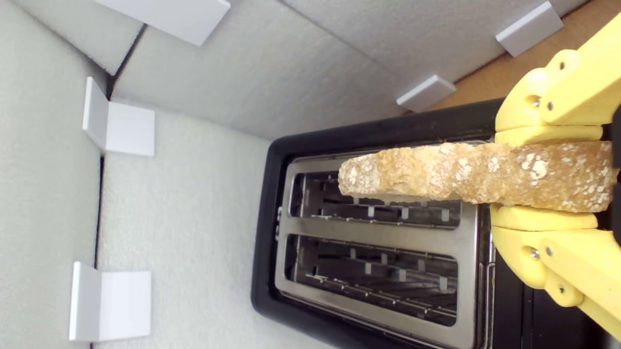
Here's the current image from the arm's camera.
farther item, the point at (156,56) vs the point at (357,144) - the point at (156,56)
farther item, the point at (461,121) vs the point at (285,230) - the point at (285,230)
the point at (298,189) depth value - 43.8 cm
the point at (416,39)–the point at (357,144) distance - 18.8 cm
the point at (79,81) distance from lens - 43.7 cm
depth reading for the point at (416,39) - 45.8 cm
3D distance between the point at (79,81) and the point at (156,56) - 9.6 cm
